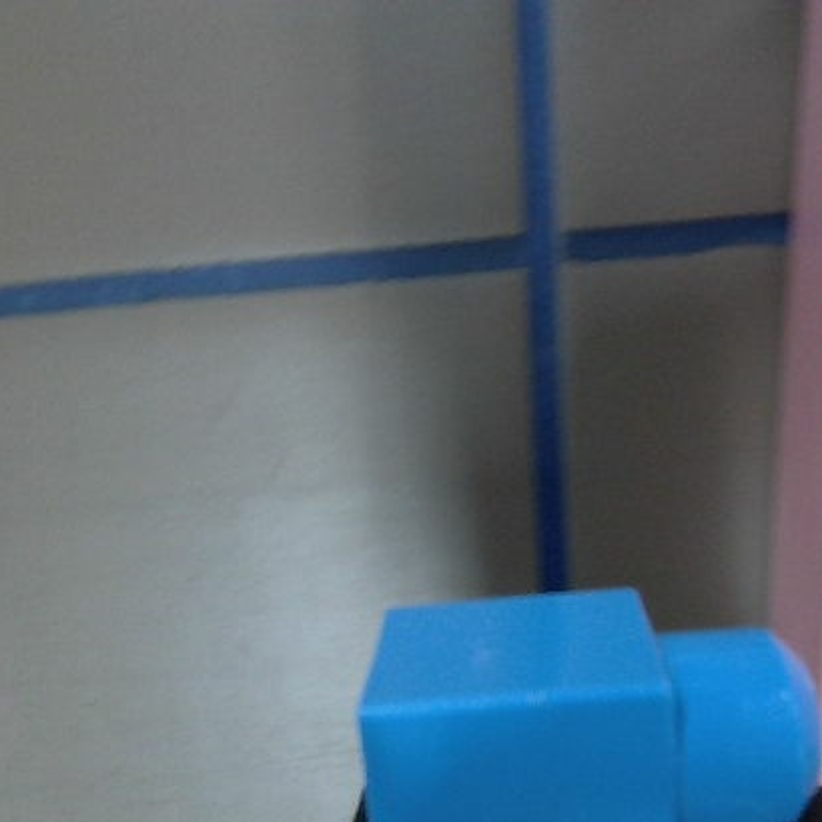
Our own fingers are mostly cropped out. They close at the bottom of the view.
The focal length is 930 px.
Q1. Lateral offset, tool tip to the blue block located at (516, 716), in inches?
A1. Left: 0.6 inches

